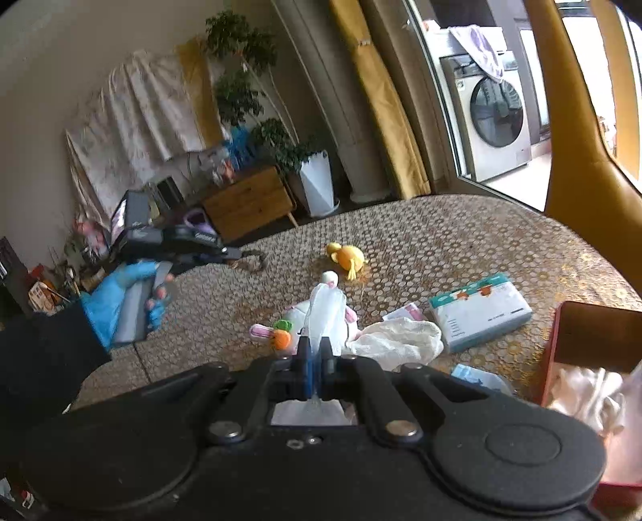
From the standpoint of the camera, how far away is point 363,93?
1.388m

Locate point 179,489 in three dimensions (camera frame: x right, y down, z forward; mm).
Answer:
(-23, 36, 37)

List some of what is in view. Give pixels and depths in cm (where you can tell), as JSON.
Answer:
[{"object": "duck", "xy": [345, 257], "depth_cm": 52.0}, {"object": "tissue pack", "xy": [482, 309], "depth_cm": 32.1}, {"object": "red box", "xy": [562, 341], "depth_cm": 23.7}, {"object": "white plush", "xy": [297, 321]}, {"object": "white translucent bag", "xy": [327, 317]}, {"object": "crumpled white cloth", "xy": [401, 341], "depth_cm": 31.2}]

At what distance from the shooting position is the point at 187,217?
5.923 feet

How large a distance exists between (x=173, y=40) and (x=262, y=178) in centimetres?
121.1

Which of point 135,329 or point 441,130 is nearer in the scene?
point 135,329

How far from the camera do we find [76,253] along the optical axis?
1.881 meters

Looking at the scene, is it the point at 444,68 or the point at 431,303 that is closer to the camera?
the point at 431,303

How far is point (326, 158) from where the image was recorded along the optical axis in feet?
5.926

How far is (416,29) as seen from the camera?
3.423ft

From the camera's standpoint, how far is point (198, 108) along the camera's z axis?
161.1 centimetres

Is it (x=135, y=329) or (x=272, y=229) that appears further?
(x=272, y=229)

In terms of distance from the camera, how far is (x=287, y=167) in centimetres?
171.7

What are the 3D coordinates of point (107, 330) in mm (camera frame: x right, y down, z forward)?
(-239, 64, 278)

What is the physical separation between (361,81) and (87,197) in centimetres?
201.9

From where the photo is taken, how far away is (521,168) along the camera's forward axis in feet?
5.329

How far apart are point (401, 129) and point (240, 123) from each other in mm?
1016

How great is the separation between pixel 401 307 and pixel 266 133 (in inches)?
66.14
